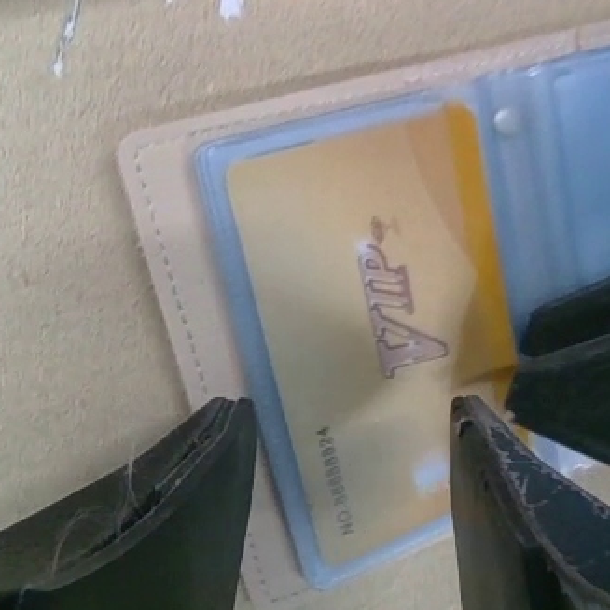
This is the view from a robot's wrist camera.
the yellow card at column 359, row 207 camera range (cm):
17
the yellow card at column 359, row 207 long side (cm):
9
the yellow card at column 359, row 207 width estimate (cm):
5
